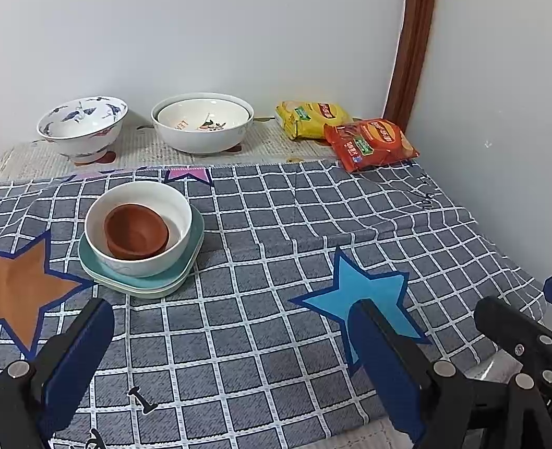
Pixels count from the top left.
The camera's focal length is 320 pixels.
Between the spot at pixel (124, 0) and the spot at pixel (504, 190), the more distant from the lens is the spot at pixel (504, 190).
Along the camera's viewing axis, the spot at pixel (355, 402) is 284 millimetres out.
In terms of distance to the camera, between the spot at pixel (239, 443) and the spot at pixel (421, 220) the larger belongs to the spot at pixel (421, 220).
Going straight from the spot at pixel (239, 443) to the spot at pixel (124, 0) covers 711 millimetres.
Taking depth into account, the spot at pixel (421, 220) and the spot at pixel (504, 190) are 274 millimetres apart.
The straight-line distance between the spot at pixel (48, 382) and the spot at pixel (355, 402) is 299 millimetres.
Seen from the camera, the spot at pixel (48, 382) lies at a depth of 60 millimetres.
